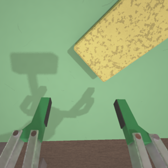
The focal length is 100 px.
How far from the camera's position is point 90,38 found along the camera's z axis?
4.56 inches

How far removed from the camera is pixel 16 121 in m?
0.226

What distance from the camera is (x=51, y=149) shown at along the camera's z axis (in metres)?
1.854

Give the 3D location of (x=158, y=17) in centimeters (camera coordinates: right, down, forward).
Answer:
(7.5, -6.8, 11.0)

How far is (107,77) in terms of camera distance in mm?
141

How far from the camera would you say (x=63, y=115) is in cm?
21.8

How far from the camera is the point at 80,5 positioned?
124 mm

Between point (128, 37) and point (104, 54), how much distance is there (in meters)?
0.030

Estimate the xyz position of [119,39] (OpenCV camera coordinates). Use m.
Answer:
(0.039, -0.050, 0.118)

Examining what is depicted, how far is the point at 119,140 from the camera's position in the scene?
171.6cm

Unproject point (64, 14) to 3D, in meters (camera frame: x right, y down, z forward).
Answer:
(-0.025, -0.090, 0.127)

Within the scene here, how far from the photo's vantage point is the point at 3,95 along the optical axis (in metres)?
0.187

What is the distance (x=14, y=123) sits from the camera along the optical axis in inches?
8.97

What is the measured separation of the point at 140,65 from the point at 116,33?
8.0 centimetres

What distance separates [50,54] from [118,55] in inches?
3.85

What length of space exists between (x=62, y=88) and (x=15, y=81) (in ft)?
0.285
